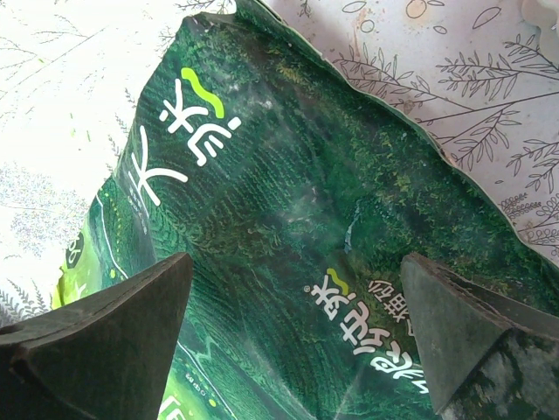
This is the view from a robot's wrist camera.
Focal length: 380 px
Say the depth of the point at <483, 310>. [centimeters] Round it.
8 cm
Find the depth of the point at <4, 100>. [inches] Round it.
13 in
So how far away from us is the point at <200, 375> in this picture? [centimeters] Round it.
19 cm
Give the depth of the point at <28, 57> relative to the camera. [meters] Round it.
0.29 m
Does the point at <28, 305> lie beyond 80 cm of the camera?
no
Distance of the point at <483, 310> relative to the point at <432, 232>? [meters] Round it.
0.06 m
